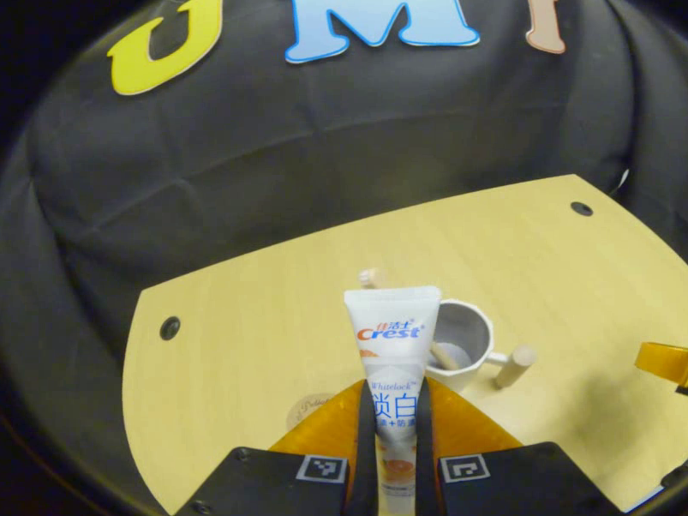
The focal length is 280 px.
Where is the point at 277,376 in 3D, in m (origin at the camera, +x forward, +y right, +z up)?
(0.360, -0.106, -0.196)

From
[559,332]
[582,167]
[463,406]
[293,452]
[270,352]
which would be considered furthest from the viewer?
[582,167]

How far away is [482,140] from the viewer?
1.829ft

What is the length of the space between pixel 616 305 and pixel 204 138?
0.863 meters

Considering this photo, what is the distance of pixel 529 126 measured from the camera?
0.528 metres

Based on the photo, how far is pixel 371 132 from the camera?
52.5 centimetres

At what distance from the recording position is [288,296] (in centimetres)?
48.2

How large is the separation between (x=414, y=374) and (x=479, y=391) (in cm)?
23.7

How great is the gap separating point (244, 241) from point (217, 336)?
304 mm

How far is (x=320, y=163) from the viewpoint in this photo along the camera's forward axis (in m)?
0.560

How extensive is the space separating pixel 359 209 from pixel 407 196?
0.414 ft

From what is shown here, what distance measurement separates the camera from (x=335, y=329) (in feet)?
1.330

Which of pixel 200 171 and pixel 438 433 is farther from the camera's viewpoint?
pixel 200 171

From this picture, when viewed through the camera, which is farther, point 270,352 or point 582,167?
point 582,167

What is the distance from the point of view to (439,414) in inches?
3.73

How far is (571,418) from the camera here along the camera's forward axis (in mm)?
184

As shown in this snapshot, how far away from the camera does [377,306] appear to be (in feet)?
0.388

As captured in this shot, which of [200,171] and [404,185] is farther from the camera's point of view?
[404,185]

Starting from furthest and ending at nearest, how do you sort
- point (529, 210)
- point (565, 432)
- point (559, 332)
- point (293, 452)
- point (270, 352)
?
point (529, 210)
point (270, 352)
point (559, 332)
point (565, 432)
point (293, 452)

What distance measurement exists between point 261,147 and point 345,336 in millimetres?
450

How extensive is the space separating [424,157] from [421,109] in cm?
13.5

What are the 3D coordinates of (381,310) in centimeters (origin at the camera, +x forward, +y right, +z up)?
(11.8, 1.6, -2.7)

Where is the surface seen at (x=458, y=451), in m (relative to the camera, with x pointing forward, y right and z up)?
(0.065, 0.035, -0.077)
